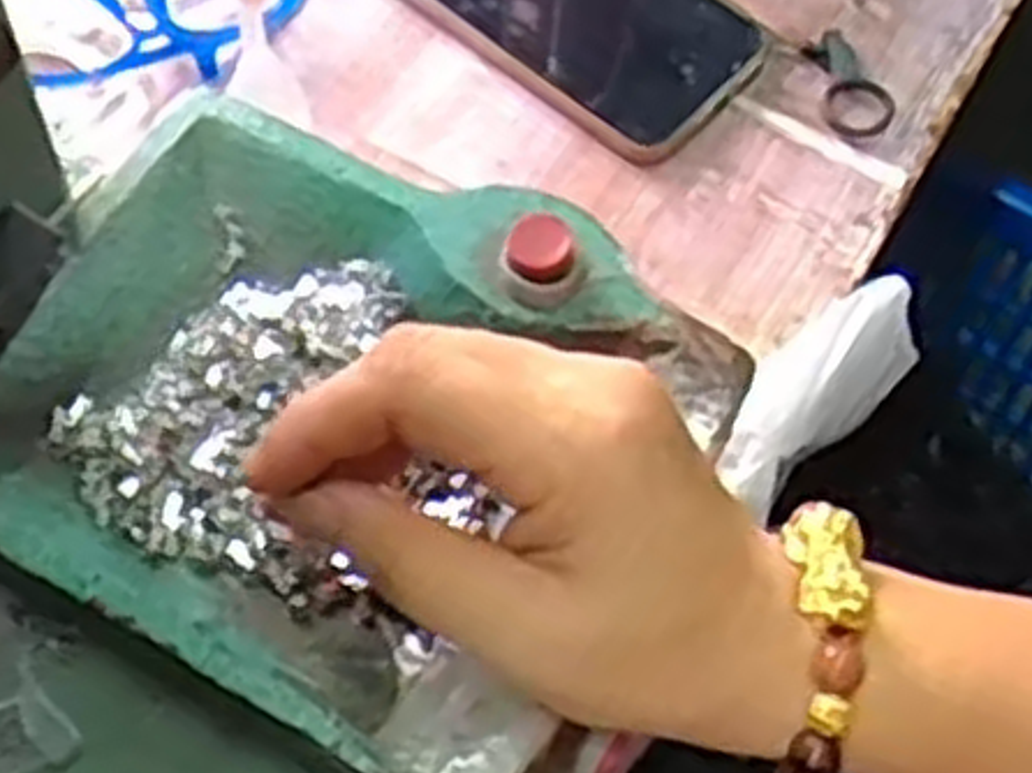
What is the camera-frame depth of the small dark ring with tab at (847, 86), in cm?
55.6
